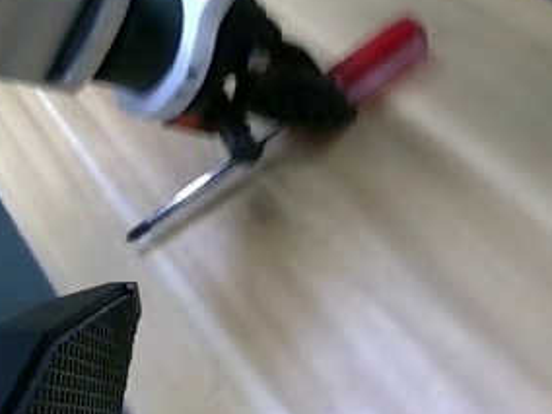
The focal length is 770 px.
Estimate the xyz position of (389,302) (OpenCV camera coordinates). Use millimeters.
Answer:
(49, 41, 329)

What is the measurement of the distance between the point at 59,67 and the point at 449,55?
0.204 meters

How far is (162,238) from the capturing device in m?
0.384

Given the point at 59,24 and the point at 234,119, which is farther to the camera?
the point at 234,119

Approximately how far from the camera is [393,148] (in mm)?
374

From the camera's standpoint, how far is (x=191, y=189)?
38.7 centimetres

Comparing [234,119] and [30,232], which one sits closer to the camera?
[234,119]

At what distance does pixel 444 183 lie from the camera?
355 mm

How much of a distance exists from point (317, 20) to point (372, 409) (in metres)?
0.231

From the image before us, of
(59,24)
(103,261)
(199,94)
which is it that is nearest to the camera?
(59,24)

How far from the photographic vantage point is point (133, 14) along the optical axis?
0.976ft

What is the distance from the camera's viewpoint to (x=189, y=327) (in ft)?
1.153

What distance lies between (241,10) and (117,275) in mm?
143

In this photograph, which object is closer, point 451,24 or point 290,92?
point 290,92

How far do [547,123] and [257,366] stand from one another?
6.90 inches

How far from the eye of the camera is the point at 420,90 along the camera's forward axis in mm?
390

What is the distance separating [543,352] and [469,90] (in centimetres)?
14.4

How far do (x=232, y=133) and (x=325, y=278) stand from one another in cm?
7.8

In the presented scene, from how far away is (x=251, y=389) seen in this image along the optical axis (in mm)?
325

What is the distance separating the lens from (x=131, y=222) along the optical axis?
0.396m

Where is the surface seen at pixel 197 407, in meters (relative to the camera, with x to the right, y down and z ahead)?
(-0.033, 0.086, 0.329)

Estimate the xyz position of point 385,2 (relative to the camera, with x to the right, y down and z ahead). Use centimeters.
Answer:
(6.2, -11.5, 43.2)

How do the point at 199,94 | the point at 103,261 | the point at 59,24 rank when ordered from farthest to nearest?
1. the point at 103,261
2. the point at 199,94
3. the point at 59,24
